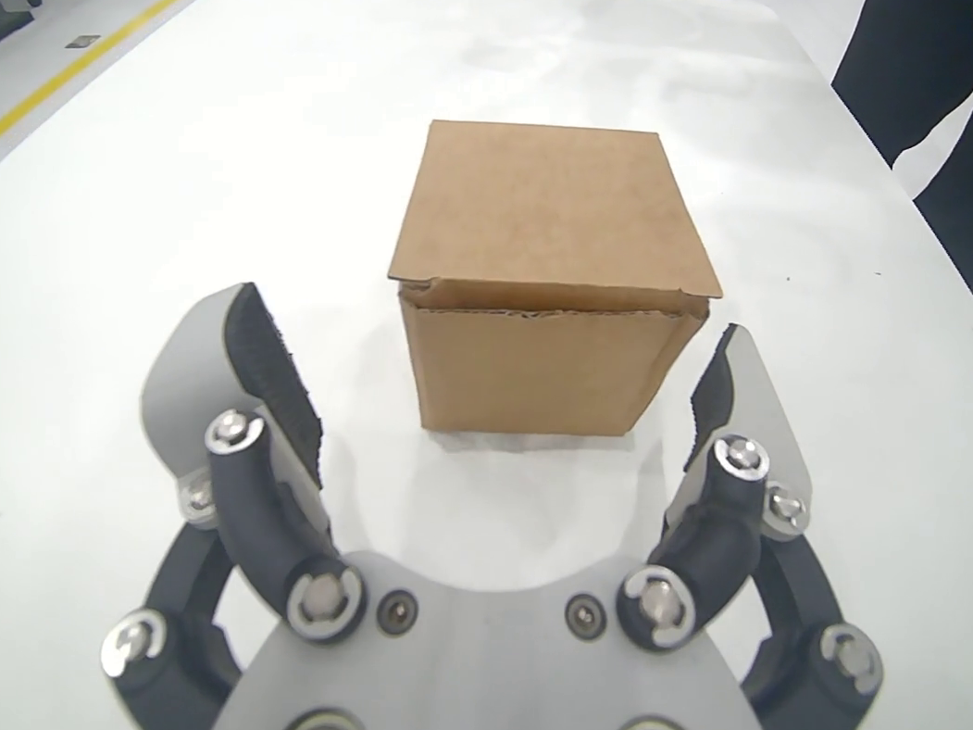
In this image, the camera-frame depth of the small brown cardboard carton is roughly 4.0 inches.
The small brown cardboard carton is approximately 3.1 inches in width.
